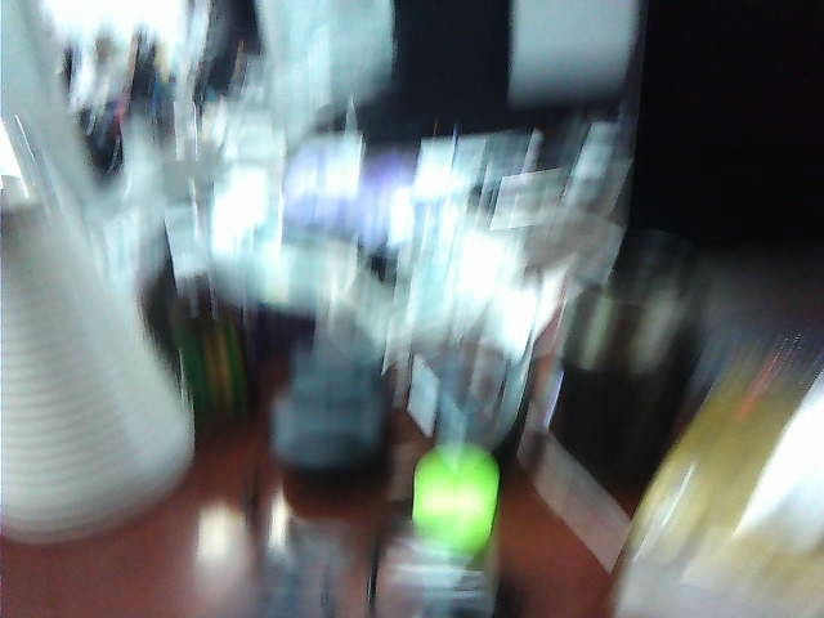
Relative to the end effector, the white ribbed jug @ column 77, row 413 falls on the left.
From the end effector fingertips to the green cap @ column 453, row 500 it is 0.263 m.
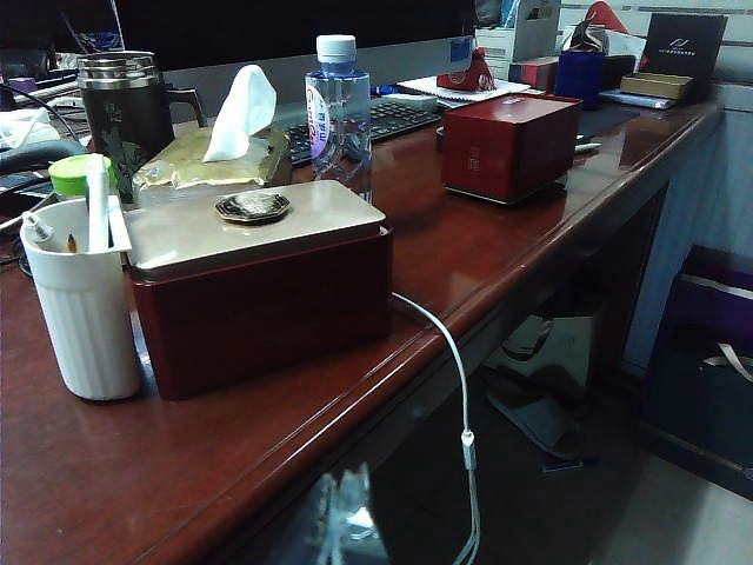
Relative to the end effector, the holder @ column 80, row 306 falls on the left.
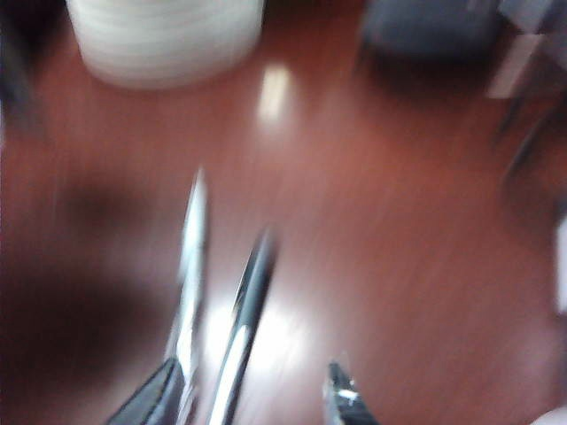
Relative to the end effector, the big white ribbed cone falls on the left.
